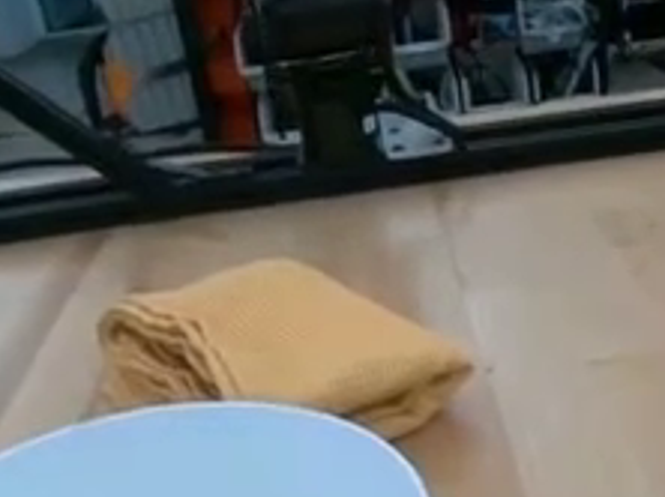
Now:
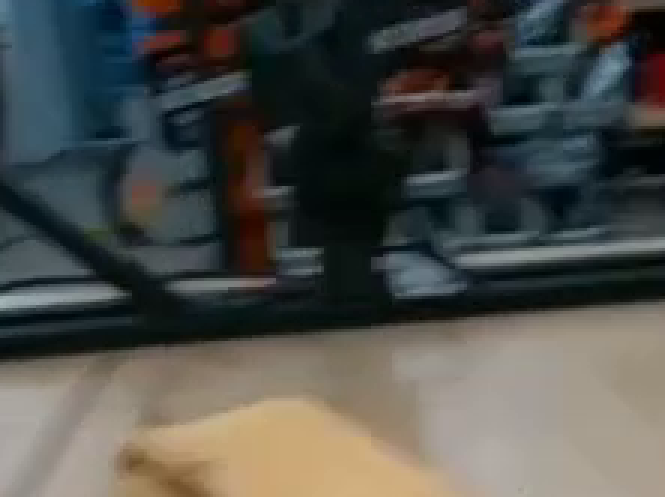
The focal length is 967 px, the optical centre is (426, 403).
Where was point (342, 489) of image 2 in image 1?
[334, 345]
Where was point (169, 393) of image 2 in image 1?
[154, 267]
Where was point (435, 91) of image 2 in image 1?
out of view
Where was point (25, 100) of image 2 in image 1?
out of view
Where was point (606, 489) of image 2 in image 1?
[605, 338]
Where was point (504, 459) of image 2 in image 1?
[500, 314]
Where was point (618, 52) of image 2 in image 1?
out of view
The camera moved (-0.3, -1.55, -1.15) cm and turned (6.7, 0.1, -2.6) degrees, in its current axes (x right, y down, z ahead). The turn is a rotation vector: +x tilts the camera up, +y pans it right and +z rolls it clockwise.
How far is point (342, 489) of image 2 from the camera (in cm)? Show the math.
Same point in image 1: (334, 345)
Lens distortion: small
Corrected for the turn = (334, 345) rotated by (-6.7, -0.1, 2.6) degrees = (332, 454)
Disparity in y = 454 - 489 = -35 px
Pixels from centre = 454 - 403 = 51 px
Depth = (focal length * move down - pixels from centre * move ahead) / disparity = (967 * (-1.55) - 51 * (-1.15)) / (-35) = (-1498.85 - (-58.65)) / (-35) = -1440.2 / (-35) = 41.1 cm
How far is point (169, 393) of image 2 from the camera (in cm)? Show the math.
Same point in image 1: (154, 267)
Lens distortion: small
Corrected for the turn = (154, 267) rotated by (-6.7, -0.1, 2.6) degrees = (159, 369)
Disparity in y = 369 - 393 = -24 px
Pixels from centre = 369 - 403 = -34 px
Depth = (focal length * move down - pixels from centre * move ahead) / disparity = (967 * (-1.55) - (-34) * (-1.15)) / (-24) = (-1498.85 - 39.1) / (-24) = -1537.95 / (-24) = 64.1 cm
